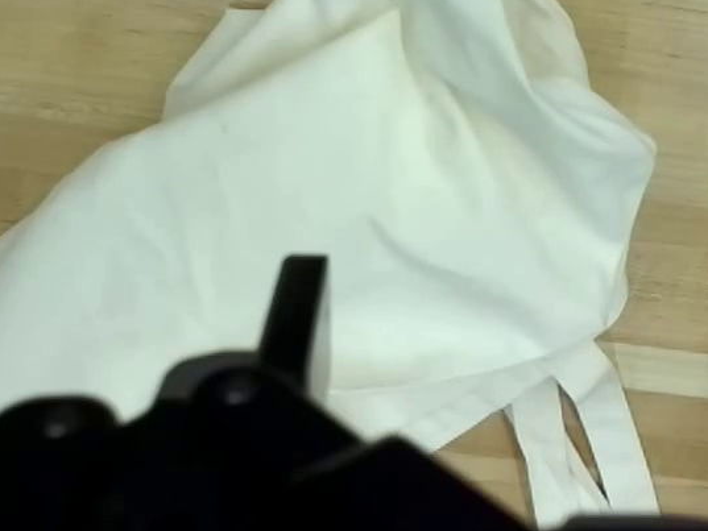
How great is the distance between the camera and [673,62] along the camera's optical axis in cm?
40.3

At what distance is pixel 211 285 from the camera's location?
0.373m

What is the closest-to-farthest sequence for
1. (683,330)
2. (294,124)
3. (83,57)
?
(294,124) < (83,57) < (683,330)

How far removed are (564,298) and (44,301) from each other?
19.6 centimetres

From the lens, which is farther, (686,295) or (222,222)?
(686,295)

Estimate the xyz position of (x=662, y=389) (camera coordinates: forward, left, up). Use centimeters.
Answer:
(48.2, -15.5, -6.2)

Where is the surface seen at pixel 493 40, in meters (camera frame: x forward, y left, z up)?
(0.323, -0.048, 0.077)

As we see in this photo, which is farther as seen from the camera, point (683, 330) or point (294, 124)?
point (683, 330)

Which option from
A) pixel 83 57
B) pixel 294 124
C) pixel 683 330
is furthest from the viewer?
pixel 683 330

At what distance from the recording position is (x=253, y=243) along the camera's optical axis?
36.3 centimetres

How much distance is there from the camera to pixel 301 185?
0.350m

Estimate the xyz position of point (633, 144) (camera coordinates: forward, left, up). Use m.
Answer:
(0.344, -0.102, 0.044)

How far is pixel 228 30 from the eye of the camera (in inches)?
15.41

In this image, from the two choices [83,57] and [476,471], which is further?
[476,471]

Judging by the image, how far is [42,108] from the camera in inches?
16.62

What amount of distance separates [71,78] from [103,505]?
0.340 meters

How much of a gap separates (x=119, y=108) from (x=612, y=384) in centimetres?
26.3

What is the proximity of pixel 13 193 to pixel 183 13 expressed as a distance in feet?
0.380

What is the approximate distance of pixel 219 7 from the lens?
0.399m

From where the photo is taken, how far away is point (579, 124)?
0.335m

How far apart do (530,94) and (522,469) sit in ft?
0.812

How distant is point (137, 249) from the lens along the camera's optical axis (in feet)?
1.192

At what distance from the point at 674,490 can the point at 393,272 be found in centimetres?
24.5
